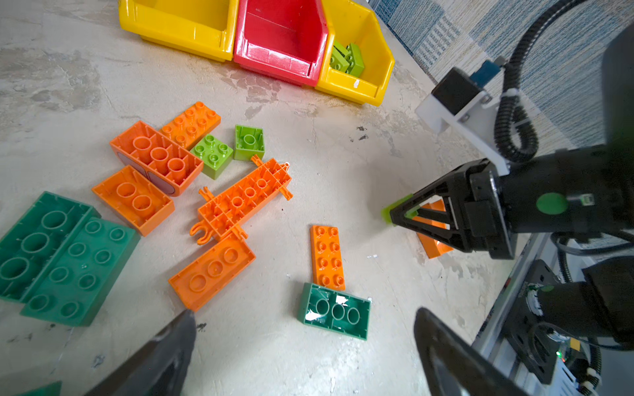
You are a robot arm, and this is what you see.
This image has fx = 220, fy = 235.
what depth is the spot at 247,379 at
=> Around 17.5 cm.
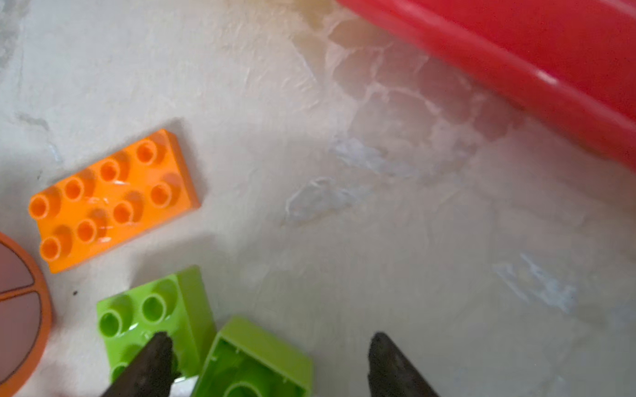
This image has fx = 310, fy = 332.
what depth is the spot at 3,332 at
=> Around 9.5 cm.
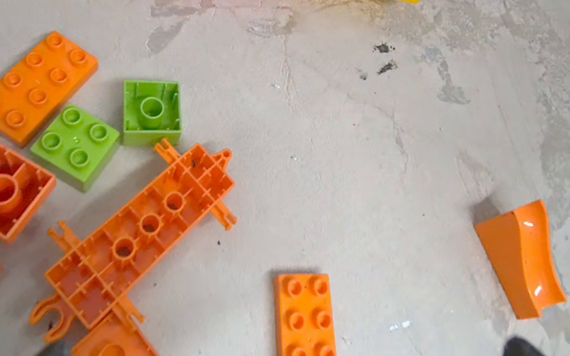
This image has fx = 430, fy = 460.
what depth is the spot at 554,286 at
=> Around 31.1 cm.
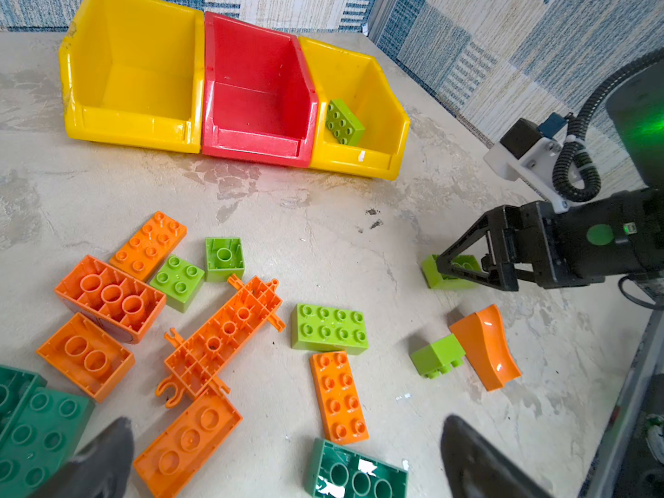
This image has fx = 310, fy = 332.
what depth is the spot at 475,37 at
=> Around 65.0 cm.
